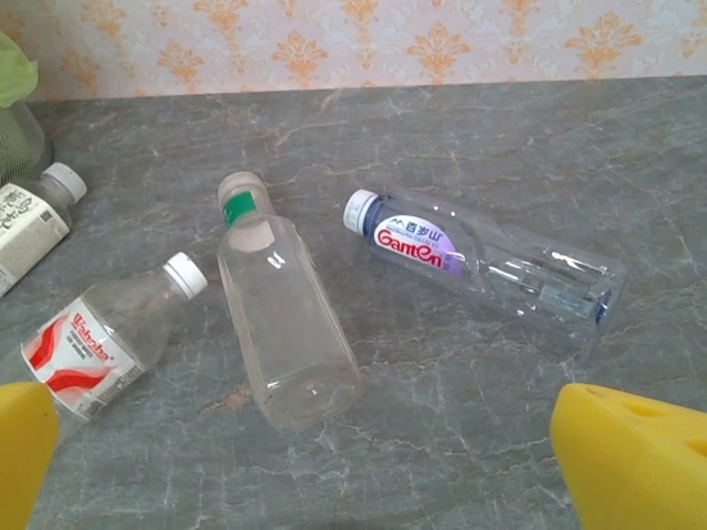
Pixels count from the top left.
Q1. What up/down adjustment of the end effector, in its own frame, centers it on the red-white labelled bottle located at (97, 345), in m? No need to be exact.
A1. down: 0.13 m

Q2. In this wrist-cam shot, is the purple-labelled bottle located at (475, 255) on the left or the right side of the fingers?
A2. right

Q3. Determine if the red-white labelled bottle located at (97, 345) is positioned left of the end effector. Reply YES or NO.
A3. YES

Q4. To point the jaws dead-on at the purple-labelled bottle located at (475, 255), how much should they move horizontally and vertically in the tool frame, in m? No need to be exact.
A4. right: 0.11 m and down: 0.08 m

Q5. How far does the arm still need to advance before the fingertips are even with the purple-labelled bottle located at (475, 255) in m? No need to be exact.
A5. 0.20 m

